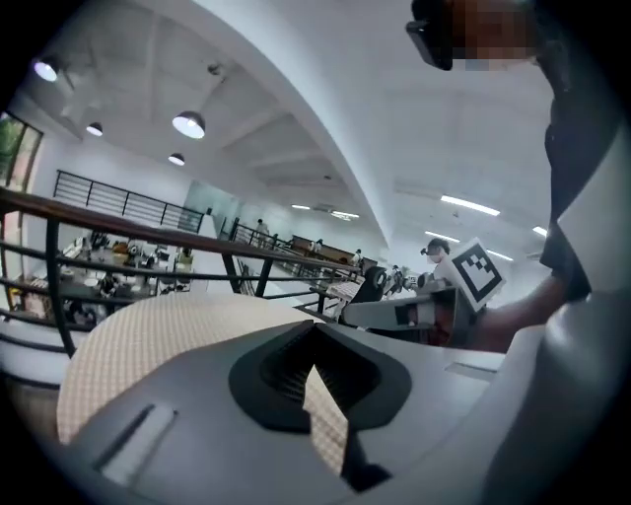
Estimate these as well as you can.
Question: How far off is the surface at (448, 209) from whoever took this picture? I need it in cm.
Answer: Measured from the camera, the surface at (448, 209) is 388.0 cm away.

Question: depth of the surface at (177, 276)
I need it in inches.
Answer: The estimated depth of the surface at (177, 276) from the camera is 26.0 in.

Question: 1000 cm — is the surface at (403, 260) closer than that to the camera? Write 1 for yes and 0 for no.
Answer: 1

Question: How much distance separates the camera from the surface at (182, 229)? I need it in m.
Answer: The surface at (182, 229) is at a depth of 5.017 m.

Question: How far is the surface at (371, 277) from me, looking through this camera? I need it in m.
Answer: The surface at (371, 277) lies at roughly 1.184 m from the camera.

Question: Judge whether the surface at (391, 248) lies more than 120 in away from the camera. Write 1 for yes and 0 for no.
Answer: 1

